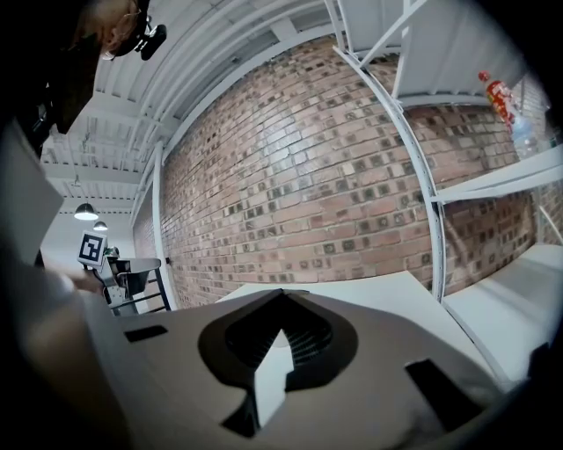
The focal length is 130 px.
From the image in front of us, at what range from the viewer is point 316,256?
55.8 centimetres

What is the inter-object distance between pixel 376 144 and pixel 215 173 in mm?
968

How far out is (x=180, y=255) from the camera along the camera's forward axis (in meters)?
1.173

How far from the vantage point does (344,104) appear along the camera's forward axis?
468 millimetres

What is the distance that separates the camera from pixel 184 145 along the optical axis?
1152 mm

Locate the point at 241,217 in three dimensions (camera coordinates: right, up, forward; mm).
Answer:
(-235, 28, 746)

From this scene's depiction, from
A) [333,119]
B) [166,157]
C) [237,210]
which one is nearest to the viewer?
[333,119]

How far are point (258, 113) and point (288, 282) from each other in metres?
0.995

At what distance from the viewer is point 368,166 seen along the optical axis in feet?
1.483

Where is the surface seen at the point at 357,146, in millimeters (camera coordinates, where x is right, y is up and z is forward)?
(312, 316, 465)

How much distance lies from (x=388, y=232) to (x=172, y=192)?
1890mm

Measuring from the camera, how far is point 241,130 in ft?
2.454

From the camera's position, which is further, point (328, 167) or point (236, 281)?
point (236, 281)

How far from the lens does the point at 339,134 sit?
1.621 feet

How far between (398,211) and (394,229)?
0.072 metres

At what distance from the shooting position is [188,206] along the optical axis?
3.448ft

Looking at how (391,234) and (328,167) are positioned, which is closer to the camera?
(391,234)
